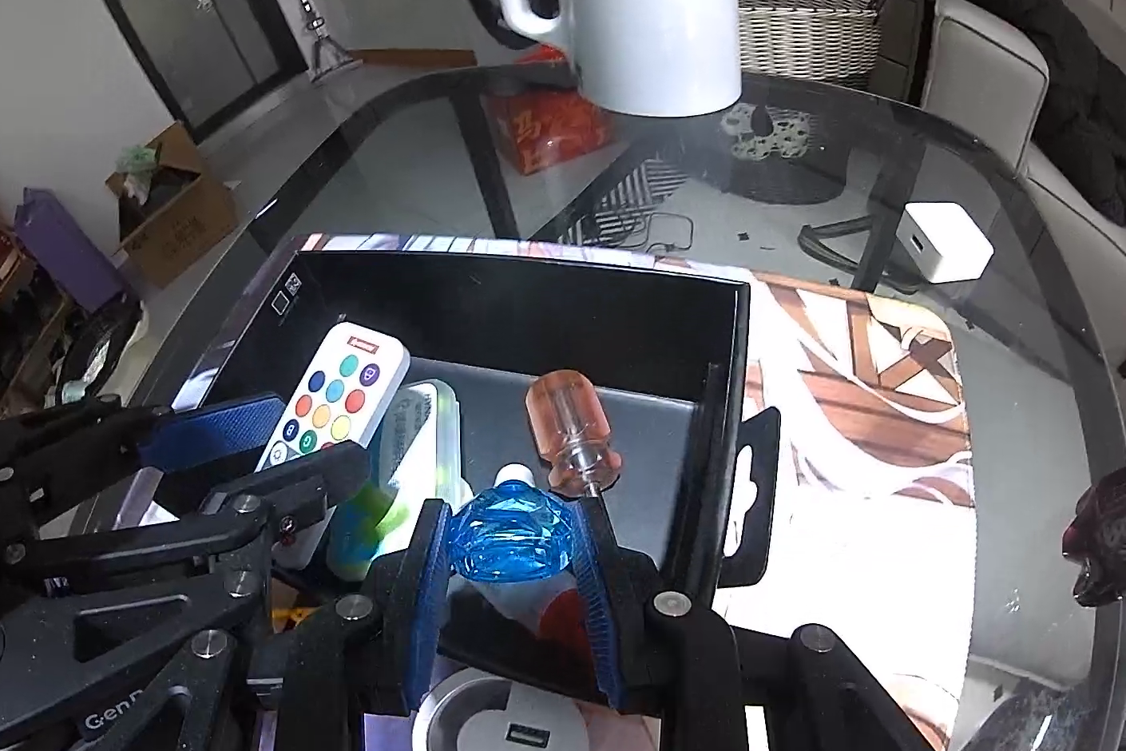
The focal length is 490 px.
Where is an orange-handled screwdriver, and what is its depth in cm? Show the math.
Pixel: (572, 432)
Opposite edges: (537, 447), (608, 422)
Size in pixels = sqrt((608 - 537)^2 + (447 - 422)^2) = 75 px
True size ≈ 2.8 cm
Depth = focal length * true size / size in pixels = 490 * 2.8 / 75 = 18.3 cm
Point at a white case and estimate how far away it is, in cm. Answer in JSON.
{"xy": [424, 432], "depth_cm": 18.2}
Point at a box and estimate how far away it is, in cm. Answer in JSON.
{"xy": [512, 288], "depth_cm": 17.6}
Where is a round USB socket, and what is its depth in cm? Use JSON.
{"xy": [504, 744], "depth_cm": 12.7}
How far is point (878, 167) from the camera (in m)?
0.25
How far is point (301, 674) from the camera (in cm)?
6.1
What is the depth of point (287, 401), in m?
0.20
